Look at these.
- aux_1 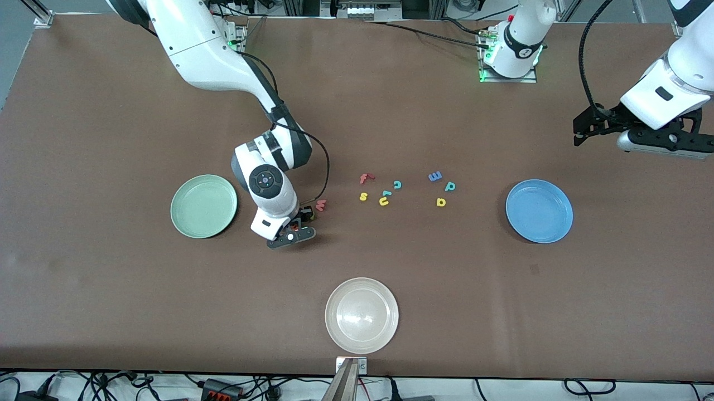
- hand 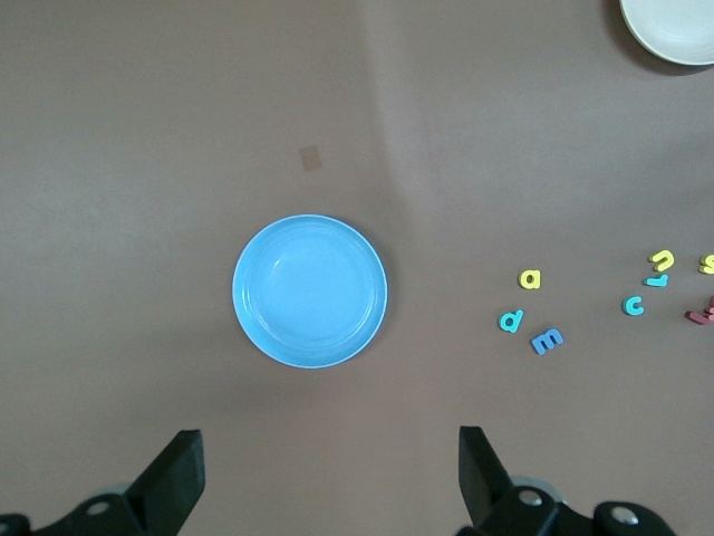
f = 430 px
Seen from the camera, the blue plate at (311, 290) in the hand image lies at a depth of 57.1 centimetres.
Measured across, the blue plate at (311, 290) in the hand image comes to 19.9 centimetres.
